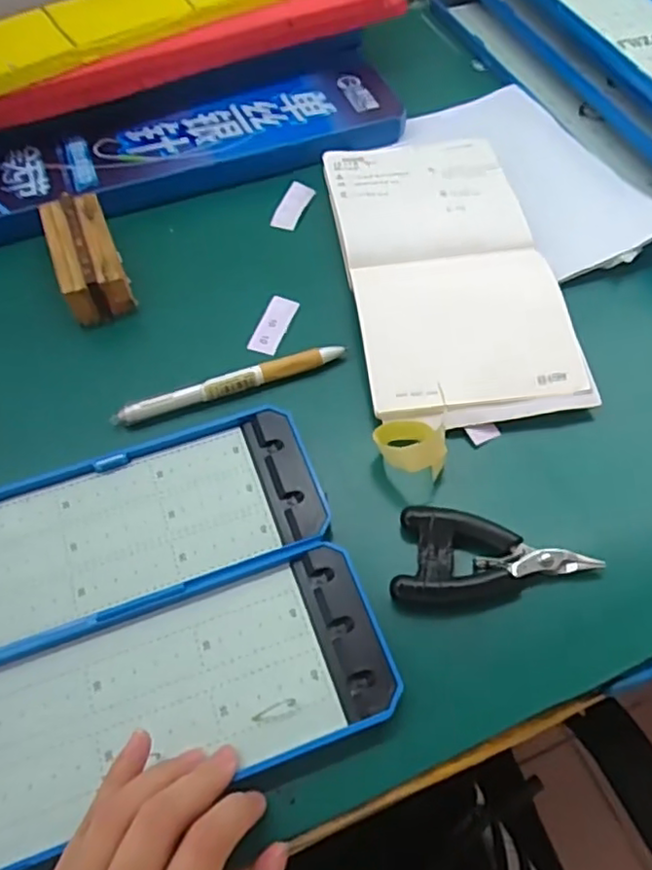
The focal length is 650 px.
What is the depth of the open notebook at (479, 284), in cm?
41.5
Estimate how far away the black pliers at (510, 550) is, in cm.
31.7
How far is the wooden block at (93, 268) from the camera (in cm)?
41.9
